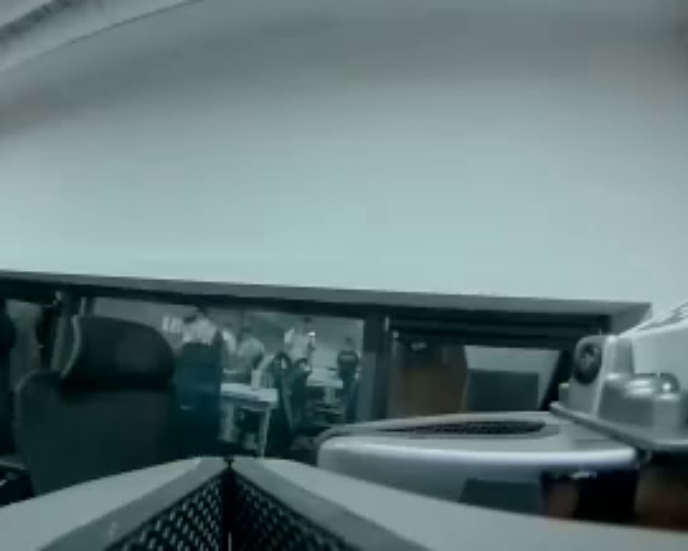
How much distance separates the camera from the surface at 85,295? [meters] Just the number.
1.76
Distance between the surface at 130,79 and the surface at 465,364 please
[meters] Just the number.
2.13
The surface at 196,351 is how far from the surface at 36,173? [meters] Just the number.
1.35
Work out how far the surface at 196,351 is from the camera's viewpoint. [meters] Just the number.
1.70
